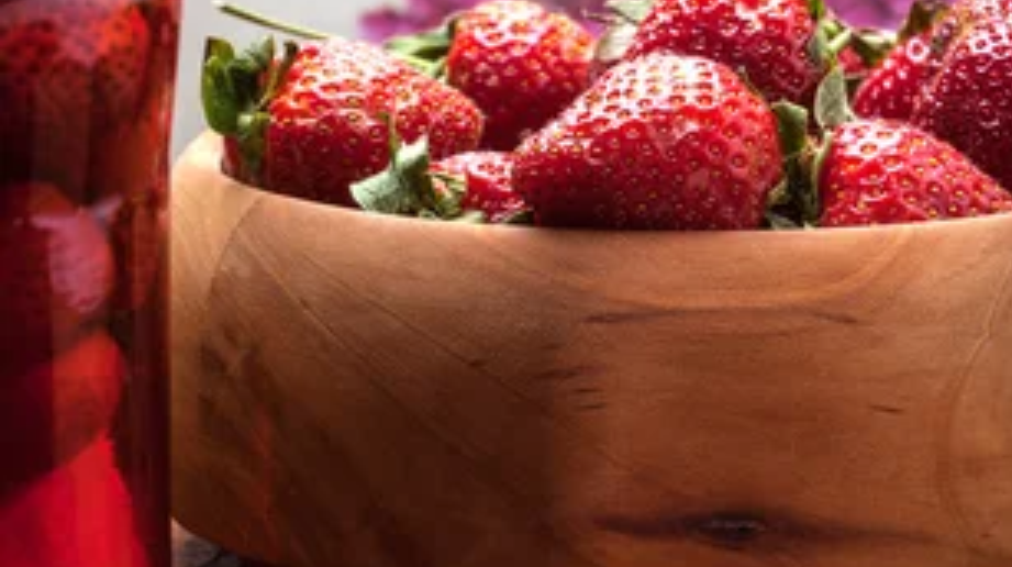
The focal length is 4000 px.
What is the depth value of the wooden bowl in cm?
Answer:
The wooden bowl sits 62.3 centimeters from the camera.
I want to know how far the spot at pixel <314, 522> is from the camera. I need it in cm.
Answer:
From the viewpoint of this photo, the spot at pixel <314, 522> is 64.2 centimeters away.
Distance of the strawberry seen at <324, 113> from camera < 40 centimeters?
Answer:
no
